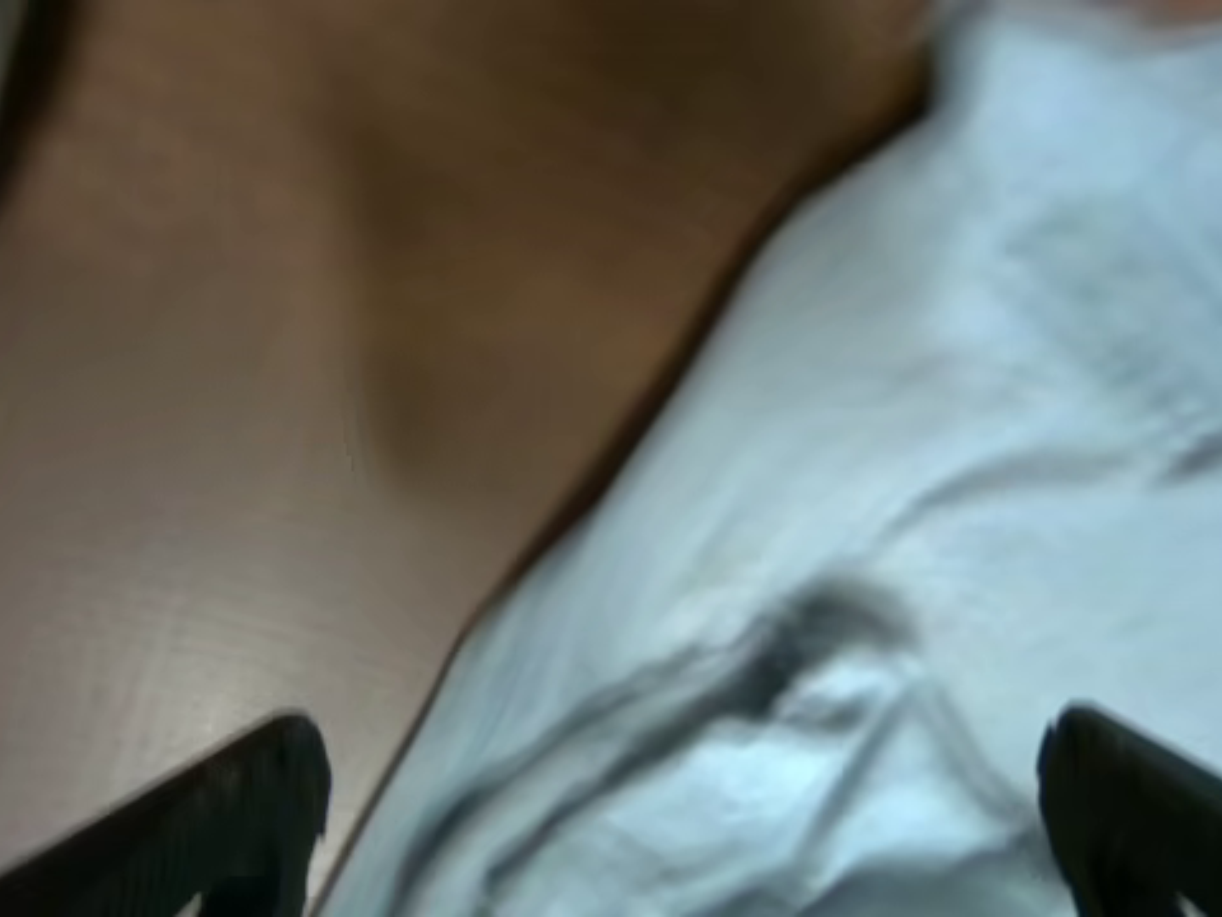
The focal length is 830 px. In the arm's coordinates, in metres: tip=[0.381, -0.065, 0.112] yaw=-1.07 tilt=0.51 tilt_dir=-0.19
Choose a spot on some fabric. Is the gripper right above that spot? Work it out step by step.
Fabric: pixel (1062, 462)
Where the gripper would land: (521, 557)
Error right in the image ≈ 0.170 m
Error up in the image ≈ 0.022 m
Image right, in the arm's axes = (cos(yaw), sin(yaw)) = (cos(-1.07), sin(-1.07)) = (0.480, -0.877)
Image up, in the arm's axes = (-sin(yaw), cos(yaw)) = (0.877, 0.480)
Move = error right * image right + error up * image up = 0.170 * (0.480, -0.877) + 0.022 * (0.877, 0.480) = (0.101, -0.139) m
Goal = tip + move = (0.381, -0.065) + (0.101, -0.139) = (0.482, -0.204) m
Distance to move = sqrt(0.101^2 + (-0.139)^2) = 0.172 m
Lined up (within 0.02 m)? 0.172 >= 0.02, so no
